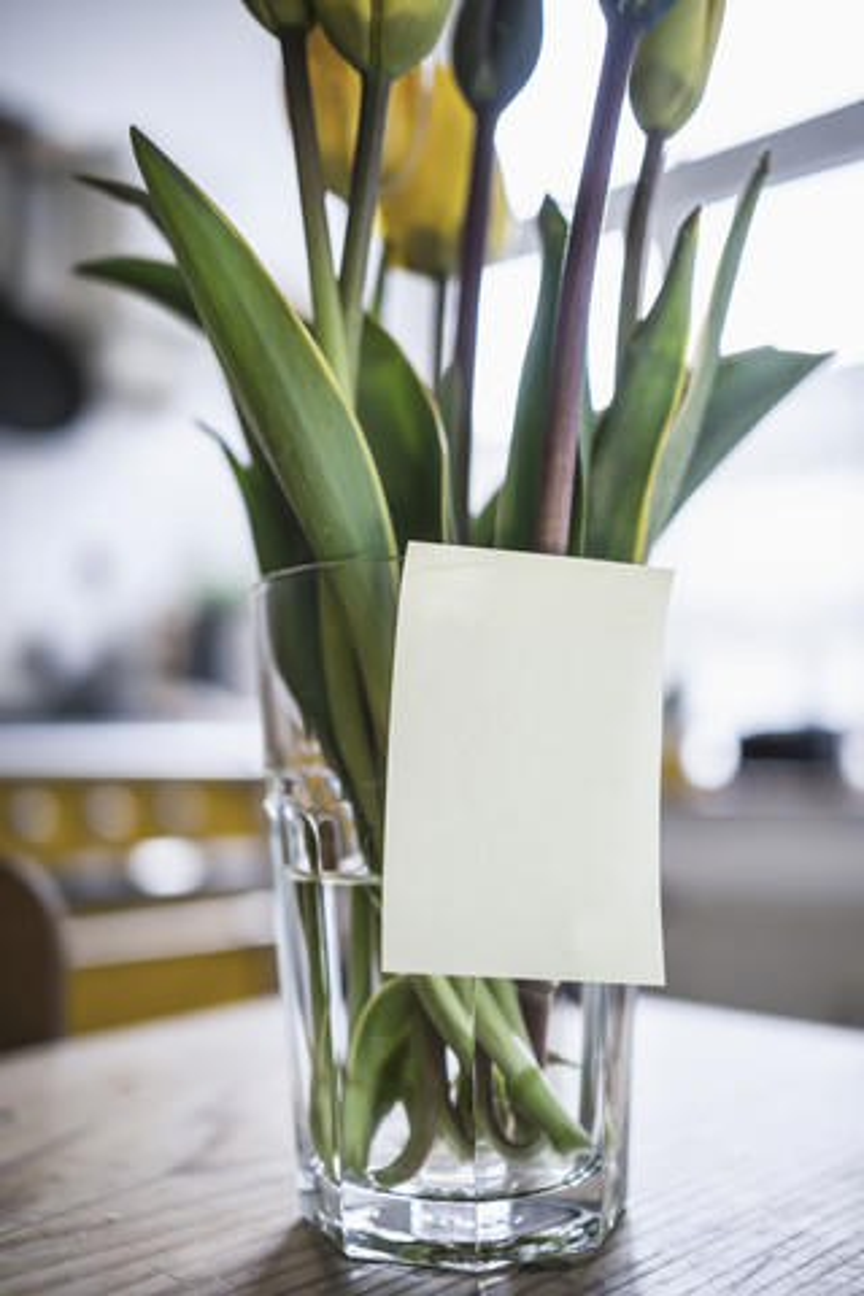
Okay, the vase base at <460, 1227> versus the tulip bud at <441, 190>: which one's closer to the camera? the vase base
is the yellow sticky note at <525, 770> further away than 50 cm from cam no
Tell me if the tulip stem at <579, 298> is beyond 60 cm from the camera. no
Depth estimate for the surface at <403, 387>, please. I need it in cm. 39.2 cm
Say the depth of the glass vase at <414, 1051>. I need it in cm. 37.3 cm
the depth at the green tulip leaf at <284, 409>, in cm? 35.8 cm
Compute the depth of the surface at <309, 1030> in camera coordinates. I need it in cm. 39.3 cm
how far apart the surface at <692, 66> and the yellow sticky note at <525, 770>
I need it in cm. 14.6 cm
